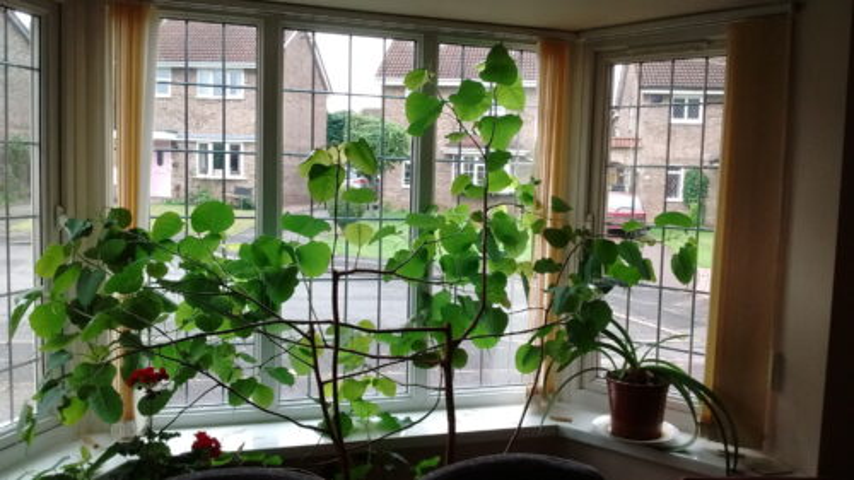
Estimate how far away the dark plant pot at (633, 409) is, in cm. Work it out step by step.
Edge pixels: (637, 381), (637, 441)
Physical size ≈ 23.9 cm
Size in pixels = 441 − 381 = 60 px
Focal length ≈ 730 px
Depth = focal length × physical size / size in pixels = 730 × 23.9 / 60 = 290.8 cm
